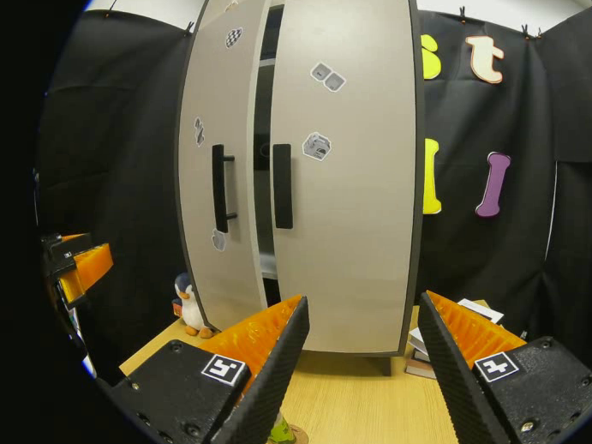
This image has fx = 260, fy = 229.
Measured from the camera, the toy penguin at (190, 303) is 28 in away.
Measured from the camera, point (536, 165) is 24 in away.
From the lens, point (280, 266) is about 18 in away.
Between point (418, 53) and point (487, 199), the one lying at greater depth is point (487, 199).
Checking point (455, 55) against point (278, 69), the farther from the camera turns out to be point (455, 55).
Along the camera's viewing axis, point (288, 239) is 17 in out.
